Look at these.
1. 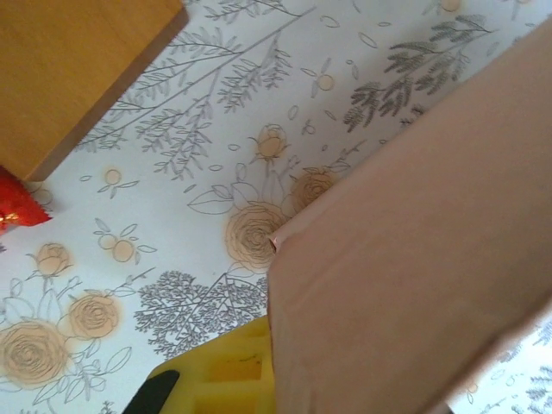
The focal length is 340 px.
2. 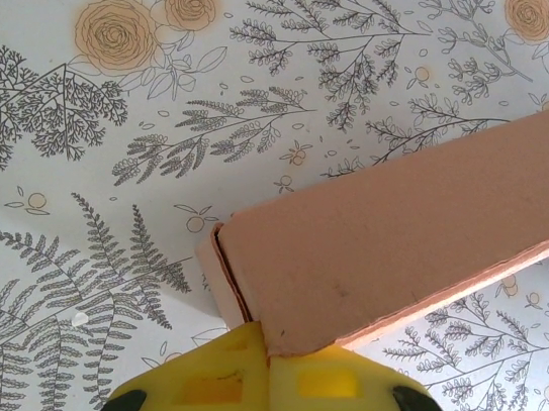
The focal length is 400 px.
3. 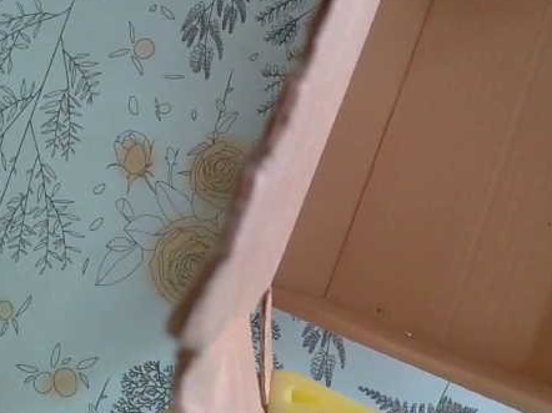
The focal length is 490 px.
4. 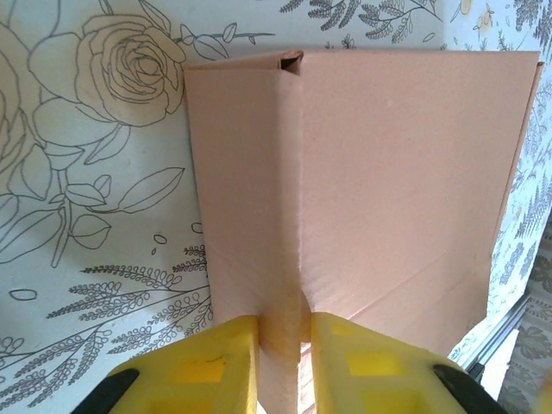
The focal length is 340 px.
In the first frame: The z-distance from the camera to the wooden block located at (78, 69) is 6.4in.
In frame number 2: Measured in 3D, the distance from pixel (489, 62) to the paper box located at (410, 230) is 7.8in.
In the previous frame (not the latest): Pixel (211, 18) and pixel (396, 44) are 3.2in apart.
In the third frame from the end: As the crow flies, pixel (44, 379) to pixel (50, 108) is 4.9in.
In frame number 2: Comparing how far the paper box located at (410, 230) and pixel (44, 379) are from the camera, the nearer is the paper box located at (410, 230).
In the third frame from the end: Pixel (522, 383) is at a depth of 9.1in.
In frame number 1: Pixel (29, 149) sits 6.5in from the camera.
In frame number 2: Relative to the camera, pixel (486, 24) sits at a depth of 10.0in.
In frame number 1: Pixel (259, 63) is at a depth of 7.5in.
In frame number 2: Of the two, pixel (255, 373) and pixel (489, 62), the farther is pixel (489, 62).
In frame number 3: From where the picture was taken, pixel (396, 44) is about 7.8in away.
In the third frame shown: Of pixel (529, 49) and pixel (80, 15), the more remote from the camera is pixel (80, 15).
